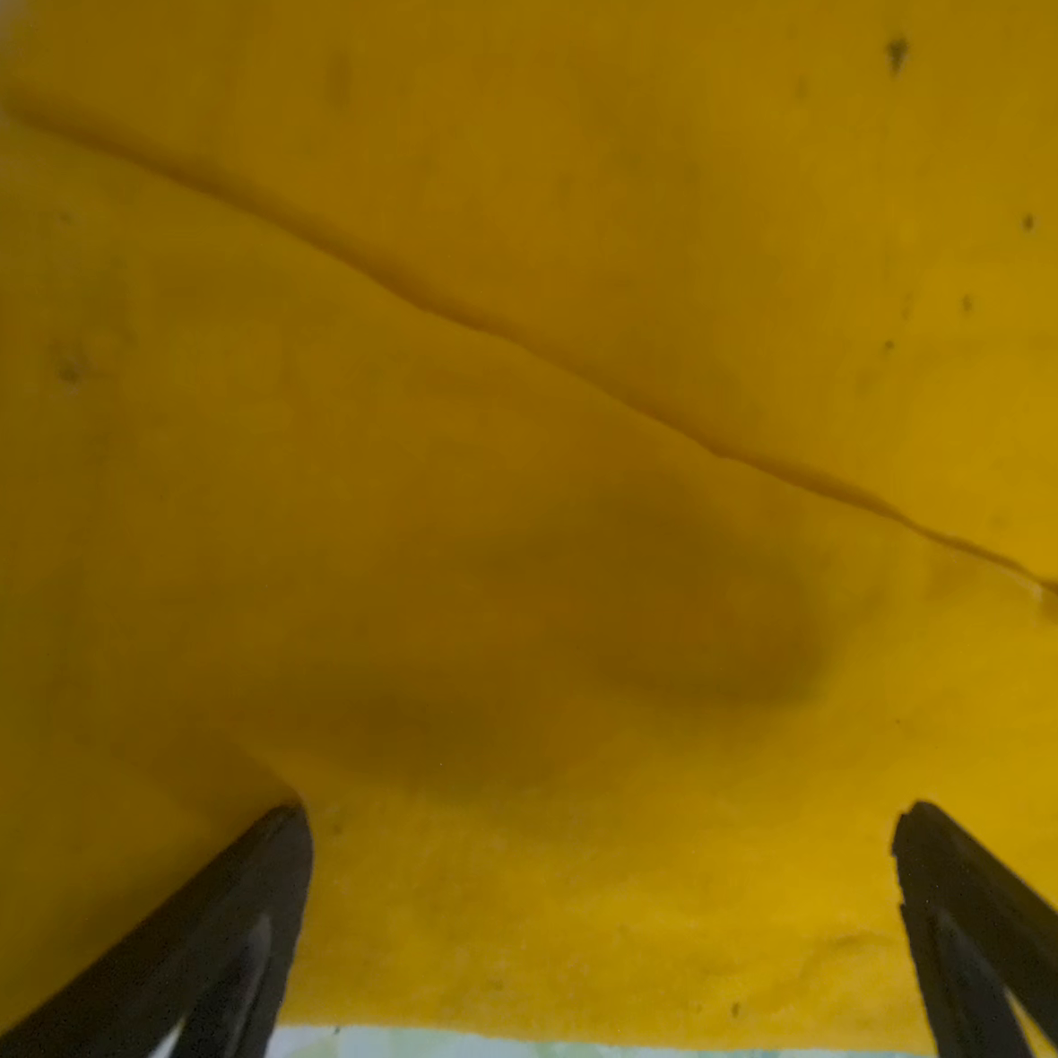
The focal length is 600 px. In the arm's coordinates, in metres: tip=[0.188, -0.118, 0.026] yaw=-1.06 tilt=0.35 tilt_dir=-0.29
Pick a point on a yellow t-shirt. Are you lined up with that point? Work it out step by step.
Yellow t-shirt: pixel (605, 355)
Spot straight below the gripper: (584, 803)
Gap right in the picture: about 0.004 m
Gap up in the picture: about 0.071 m
Picture right, in the arm's axes = (cos(yaw), sin(yaw)) = (cos(-1.06), sin(-1.06)) = (0.489, -0.872)
Picture up, in the arm's axes = (-sin(yaw), cos(yaw)) = (0.872, 0.489)
Move = gap right * picture right + gap up * picture up = 0.004 * (0.489, -0.872) + 0.071 * (0.872, 0.489) = (0.064, 0.031) m
Target = tip + move = (0.188, -0.118) + (0.064, 0.031) = (0.252, -0.087) m
Length of the move = sqrt(0.064^2 + 0.031^2) = 0.071 m
Lined up (within 0.02 m)? 0.071 >= 0.02, so no
